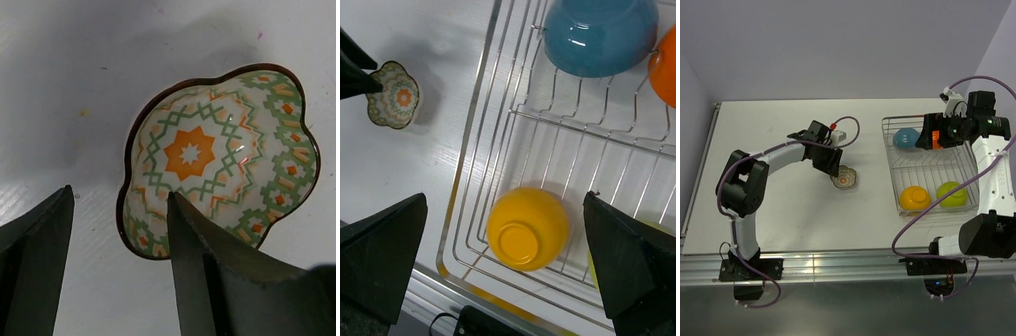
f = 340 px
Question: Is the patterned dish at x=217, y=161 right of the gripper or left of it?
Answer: Right

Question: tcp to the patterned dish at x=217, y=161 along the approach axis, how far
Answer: Around 3.3 cm

